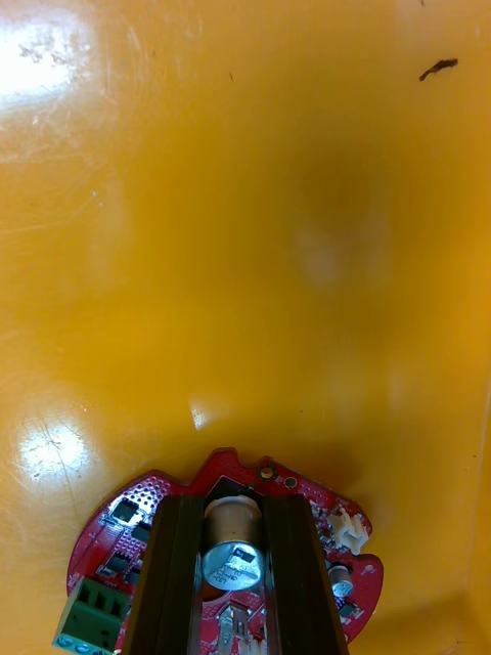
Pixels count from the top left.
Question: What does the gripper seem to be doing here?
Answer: Gripping or handling an electronic component

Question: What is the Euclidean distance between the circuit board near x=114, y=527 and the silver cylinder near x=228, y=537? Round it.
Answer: 3 cm

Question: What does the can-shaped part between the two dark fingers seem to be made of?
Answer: Its outside seems to be made of shiny silver metal.

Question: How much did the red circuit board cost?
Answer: Can't tell from the photo.

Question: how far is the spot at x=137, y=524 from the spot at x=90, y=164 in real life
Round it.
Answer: 9 cm

